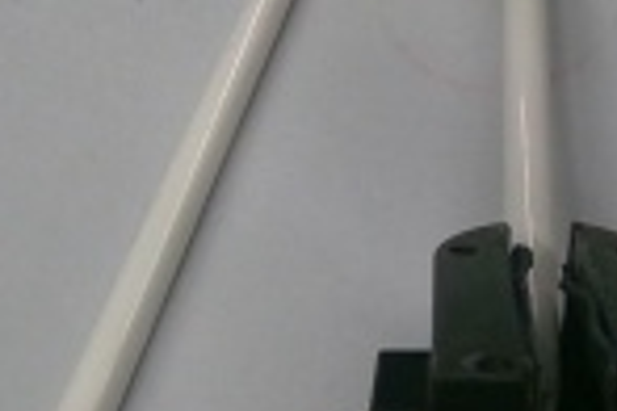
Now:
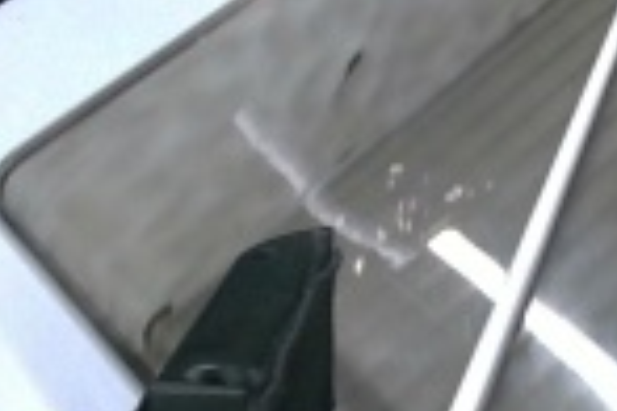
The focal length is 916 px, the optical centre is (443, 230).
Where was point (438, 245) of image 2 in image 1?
out of view
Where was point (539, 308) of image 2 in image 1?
out of view
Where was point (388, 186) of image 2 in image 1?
out of view
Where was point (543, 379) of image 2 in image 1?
out of view
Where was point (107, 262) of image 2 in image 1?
out of view
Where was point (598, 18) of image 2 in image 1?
out of view
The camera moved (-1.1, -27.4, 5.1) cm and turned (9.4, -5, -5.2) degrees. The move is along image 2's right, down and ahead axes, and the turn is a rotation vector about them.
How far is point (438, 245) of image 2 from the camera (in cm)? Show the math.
Match in image 1: out of view, so can't triangulate
Depth by eye ≈ 25.8 cm
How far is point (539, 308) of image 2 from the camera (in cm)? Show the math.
Match in image 1: out of view, so can't triangulate
Depth by eye ≈ 24.3 cm
